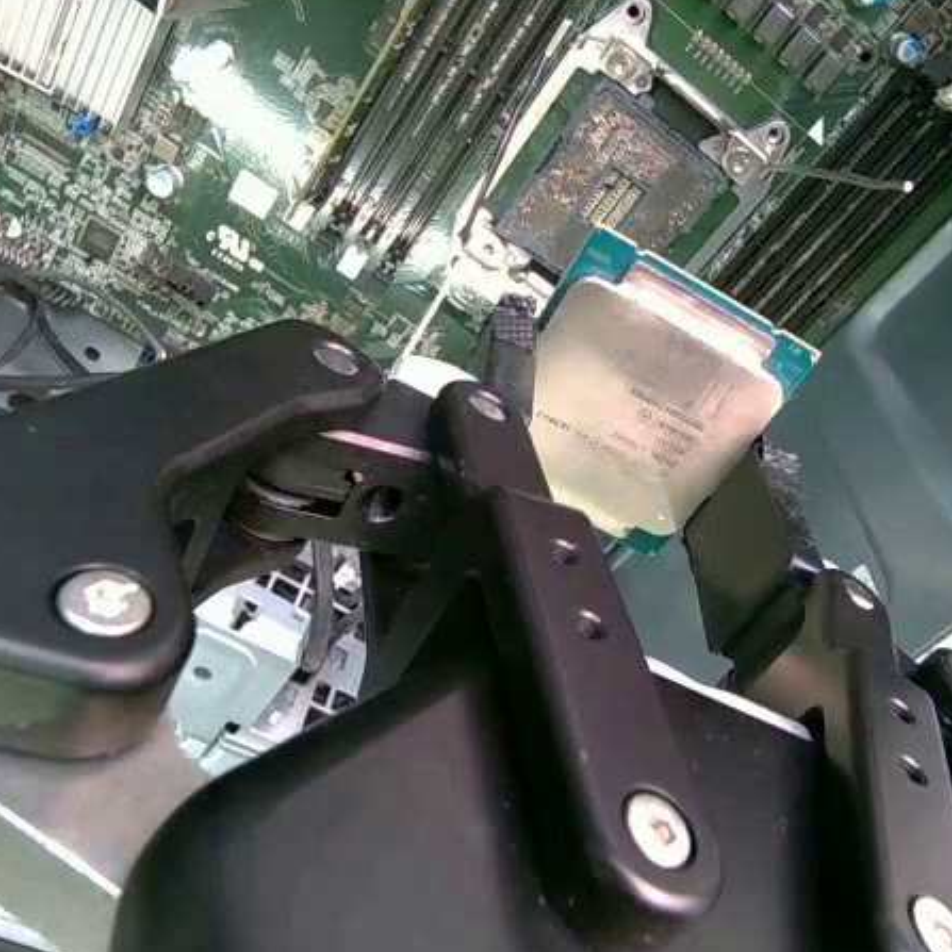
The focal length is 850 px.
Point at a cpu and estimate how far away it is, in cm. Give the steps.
Pixel: (657, 390)
Edge pixels: (536, 338), (738, 457)
Size in pixels = √((738 − 536)² + (457 − 338)²) = 234 px
Actual size ≈ 4.2 cm
Depth = focal length × actual size / size in pixels = 850 × 4.2 / 234 = 15.3 cm
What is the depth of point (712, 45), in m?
0.25
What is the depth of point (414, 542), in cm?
11.0
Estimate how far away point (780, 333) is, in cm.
14.6
